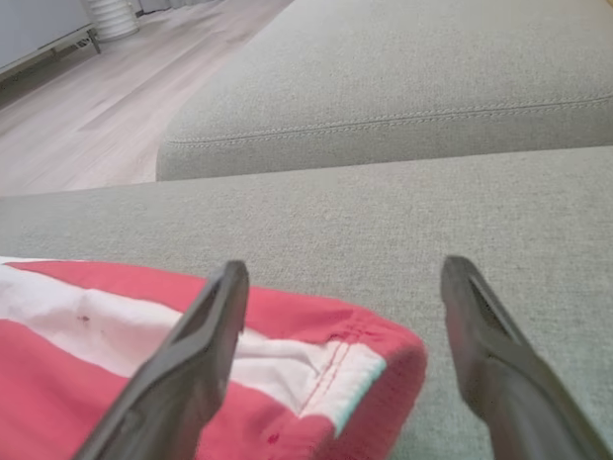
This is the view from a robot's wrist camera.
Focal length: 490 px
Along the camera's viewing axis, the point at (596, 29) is 0.49 m out.
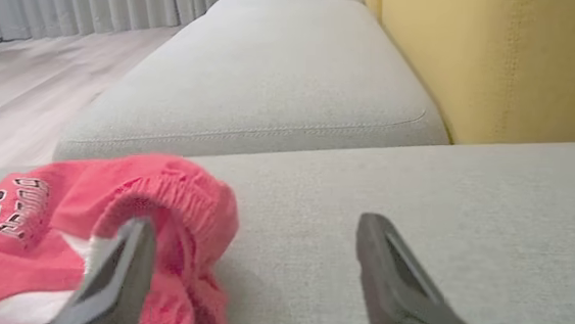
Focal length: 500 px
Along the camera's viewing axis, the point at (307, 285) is 0.28 m out.
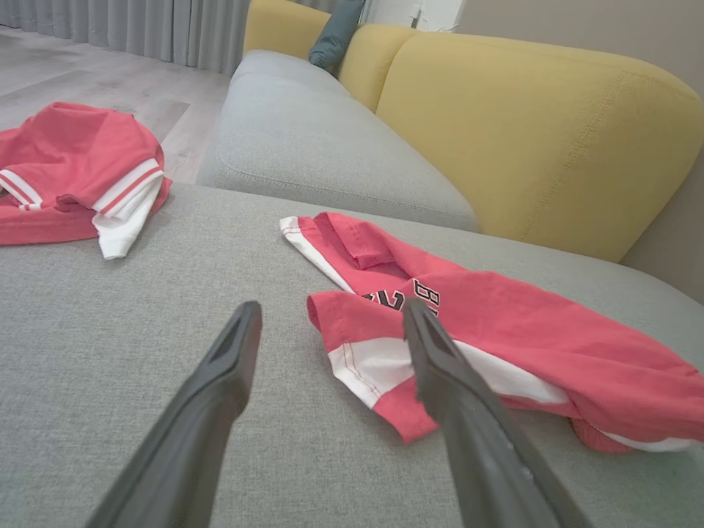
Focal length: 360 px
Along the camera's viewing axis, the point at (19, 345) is 0.18 m out.
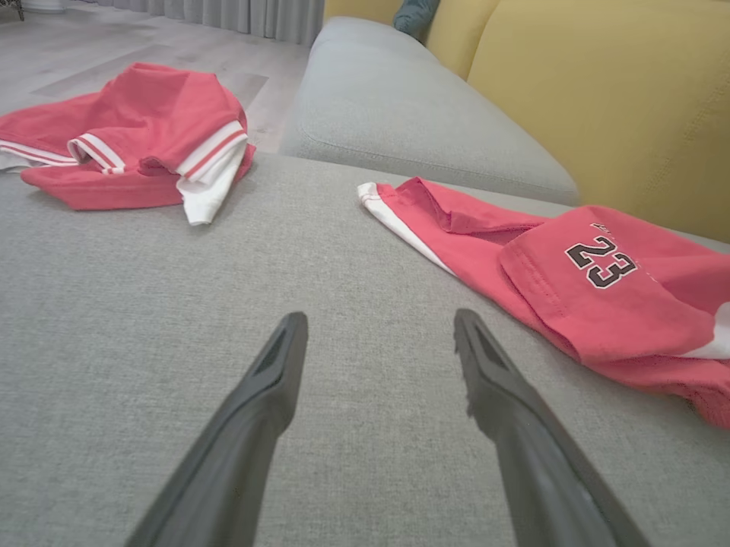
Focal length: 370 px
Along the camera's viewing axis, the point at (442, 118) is 0.72 m out.
